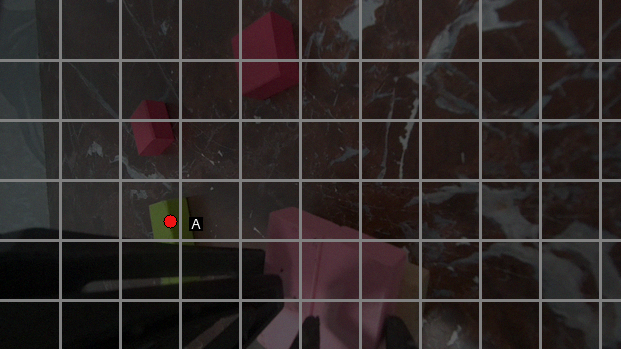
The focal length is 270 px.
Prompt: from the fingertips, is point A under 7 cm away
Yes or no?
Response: No

